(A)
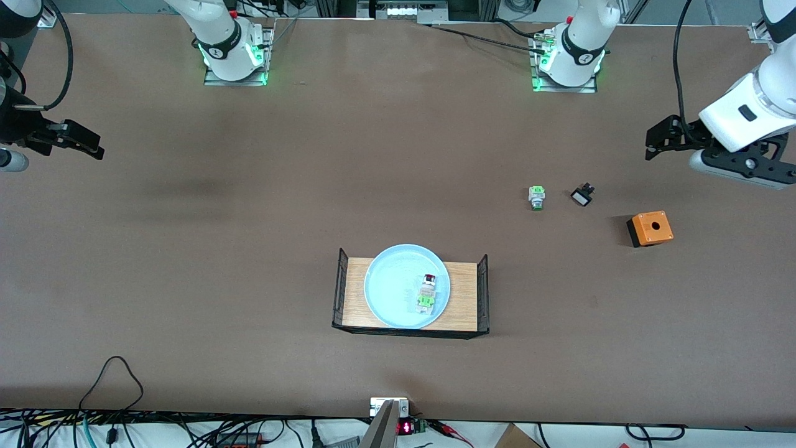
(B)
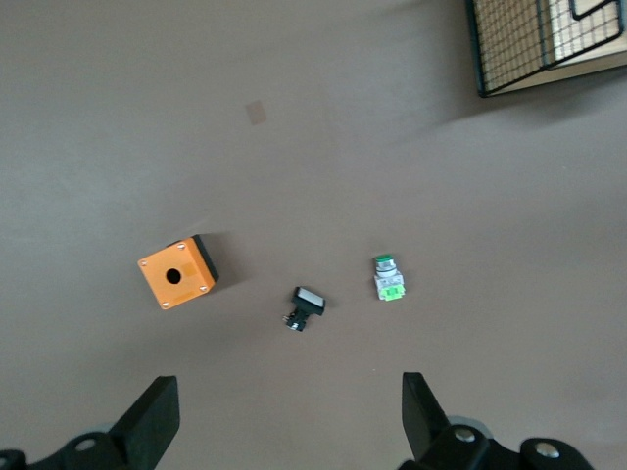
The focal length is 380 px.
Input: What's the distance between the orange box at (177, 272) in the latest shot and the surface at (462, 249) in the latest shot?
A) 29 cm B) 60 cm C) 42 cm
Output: C
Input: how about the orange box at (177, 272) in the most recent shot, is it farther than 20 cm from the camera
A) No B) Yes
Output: B
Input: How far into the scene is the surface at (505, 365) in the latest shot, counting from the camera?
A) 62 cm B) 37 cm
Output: A
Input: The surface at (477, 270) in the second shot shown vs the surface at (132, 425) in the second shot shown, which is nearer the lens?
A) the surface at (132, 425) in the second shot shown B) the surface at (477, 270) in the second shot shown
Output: A
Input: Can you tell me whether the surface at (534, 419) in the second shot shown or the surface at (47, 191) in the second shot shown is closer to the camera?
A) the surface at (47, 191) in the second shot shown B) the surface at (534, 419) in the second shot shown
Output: A
